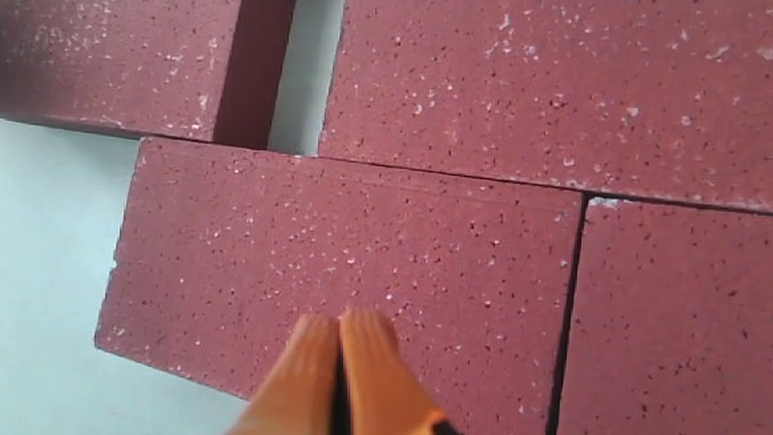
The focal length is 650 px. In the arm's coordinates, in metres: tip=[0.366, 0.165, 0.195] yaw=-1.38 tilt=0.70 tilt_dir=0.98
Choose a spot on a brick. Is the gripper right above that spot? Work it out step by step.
Brick: pixel (535, 48)
Going straight down, the gripper lands at: (544, 314)
Error right in the image ≈ -0.004 m
Error up in the image ≈ 0.111 m
Image right, in the arm's axes = (cos(yaw), sin(yaw)) = (cos(-1.38), sin(-1.38)) = (0.190, -0.982)
Image up, in the arm's axes = (-sin(yaw), cos(yaw)) = (0.982, 0.190)
Move = error right × image right + error up × image up = -0.004 × (0.190, -0.982) + 0.111 × (0.982, 0.190) = (0.108, 0.025) m
Target = tip + move = (0.366, 0.165) + (0.108, 0.025) = (0.474, 0.190) m
Length of the move = √(0.108² + 0.025²) = 0.111 m
Lined up (within 0.02 m)? 0.111 ≥ 0.02, so no
